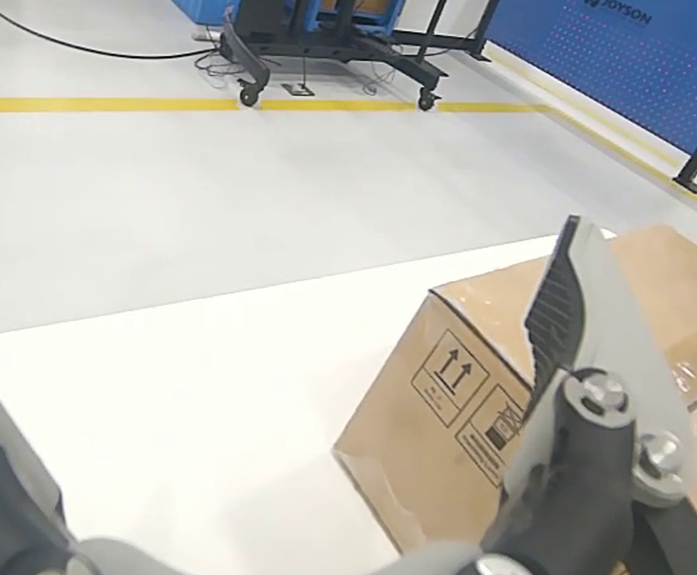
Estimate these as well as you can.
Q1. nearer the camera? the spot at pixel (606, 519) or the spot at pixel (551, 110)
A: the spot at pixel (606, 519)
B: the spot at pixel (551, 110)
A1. A

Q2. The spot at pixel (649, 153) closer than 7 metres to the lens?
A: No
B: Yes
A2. B

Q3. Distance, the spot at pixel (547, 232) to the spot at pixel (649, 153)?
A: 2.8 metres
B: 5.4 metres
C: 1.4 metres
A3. C

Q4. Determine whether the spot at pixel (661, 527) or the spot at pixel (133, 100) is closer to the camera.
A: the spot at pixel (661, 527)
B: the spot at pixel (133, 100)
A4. A

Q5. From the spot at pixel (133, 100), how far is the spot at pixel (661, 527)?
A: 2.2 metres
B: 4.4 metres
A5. A

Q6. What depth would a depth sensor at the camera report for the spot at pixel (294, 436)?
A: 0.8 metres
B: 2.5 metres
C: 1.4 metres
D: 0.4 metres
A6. D

